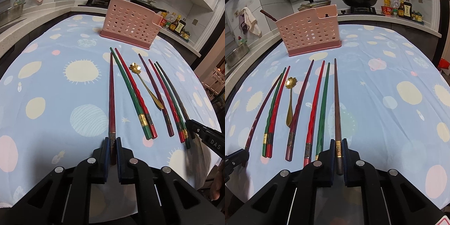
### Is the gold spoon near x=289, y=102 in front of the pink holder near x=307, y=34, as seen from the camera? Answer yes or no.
Yes.

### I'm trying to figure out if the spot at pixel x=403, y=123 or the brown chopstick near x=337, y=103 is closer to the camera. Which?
The spot at pixel x=403, y=123.

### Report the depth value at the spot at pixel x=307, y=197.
About 1.6 in.

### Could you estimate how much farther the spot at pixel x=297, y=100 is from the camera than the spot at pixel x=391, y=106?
About 1.3 in.

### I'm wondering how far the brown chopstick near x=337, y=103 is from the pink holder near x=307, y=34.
About 9.9 in.

